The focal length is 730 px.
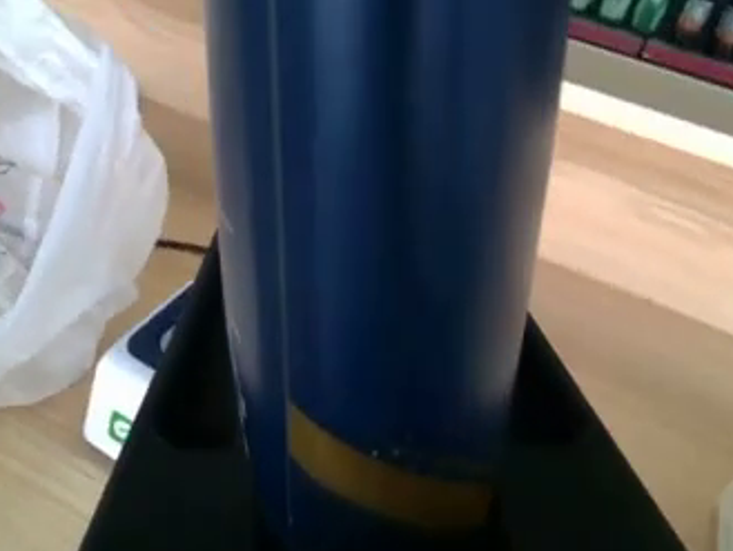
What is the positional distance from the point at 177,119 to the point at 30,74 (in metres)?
0.259

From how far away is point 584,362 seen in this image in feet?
1.686

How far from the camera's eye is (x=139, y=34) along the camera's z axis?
2.250 ft

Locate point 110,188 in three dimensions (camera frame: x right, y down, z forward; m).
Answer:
(-0.137, -0.046, 0.375)

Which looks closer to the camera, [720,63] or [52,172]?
[52,172]

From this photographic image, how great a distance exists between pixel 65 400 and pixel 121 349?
58 mm

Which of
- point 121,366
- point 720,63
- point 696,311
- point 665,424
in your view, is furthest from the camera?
point 720,63

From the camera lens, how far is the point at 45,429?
0.341 metres

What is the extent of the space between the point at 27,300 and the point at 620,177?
444 mm

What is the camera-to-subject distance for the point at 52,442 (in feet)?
1.101

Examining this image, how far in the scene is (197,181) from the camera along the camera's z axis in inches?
24.46

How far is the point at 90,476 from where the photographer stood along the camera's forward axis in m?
0.325

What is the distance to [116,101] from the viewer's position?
375 millimetres

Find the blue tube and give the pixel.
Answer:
(382, 143)

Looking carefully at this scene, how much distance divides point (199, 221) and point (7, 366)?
0.261 metres

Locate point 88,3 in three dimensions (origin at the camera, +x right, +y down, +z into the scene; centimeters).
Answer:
(-27.8, -27.2, 69.0)

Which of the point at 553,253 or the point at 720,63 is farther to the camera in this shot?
the point at 720,63

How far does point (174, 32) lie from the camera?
26.46 inches

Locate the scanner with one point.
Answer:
(132, 393)
